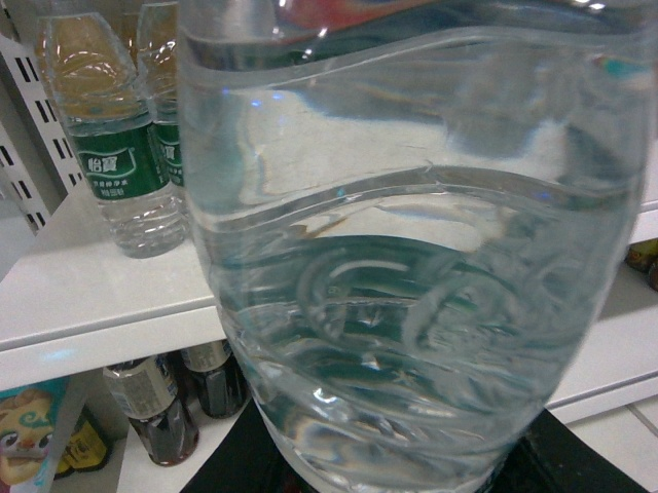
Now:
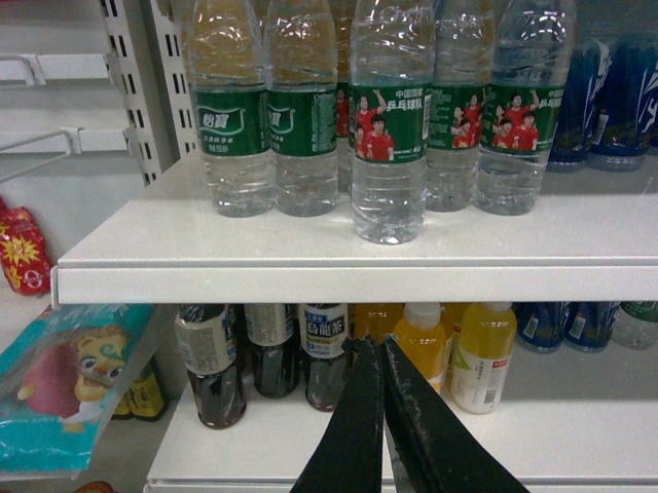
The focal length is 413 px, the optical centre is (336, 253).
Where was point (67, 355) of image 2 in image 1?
out of view
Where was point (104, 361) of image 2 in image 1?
[28, 432]
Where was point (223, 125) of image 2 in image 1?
[113, 168]
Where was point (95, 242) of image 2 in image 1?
out of view
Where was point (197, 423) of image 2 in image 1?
[151, 464]
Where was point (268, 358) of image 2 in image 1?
[212, 382]
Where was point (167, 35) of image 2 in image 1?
[17, 59]
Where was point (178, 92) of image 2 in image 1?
[47, 121]
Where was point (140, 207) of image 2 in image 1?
[34, 265]
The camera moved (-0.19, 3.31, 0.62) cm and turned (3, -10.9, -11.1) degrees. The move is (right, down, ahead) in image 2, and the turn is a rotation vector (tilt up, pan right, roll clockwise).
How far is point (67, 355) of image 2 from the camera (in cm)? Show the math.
Same point in image 1: out of view, so can't triangulate
Estimated depth: about 52.0 cm
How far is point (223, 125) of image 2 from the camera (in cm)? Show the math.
Same point in image 1: (113, 168)
Lens distortion: small
Corrected for the turn = (113, 168) rotated by (-3, 10.9, 11.1) degrees = (224, 165)
Parallax in y = 165 - 125 = 40 px
Pixels from centre = 165 - 253 = -88 px
Depth = (focal length * move down - pixels from centre * move ahead) / parallax = (413 * 3.31 - (-88) * 0.62) / 40 = (1367.03 - (-54.56)) / 40 = 1421.59 / 40 = 35.5 cm
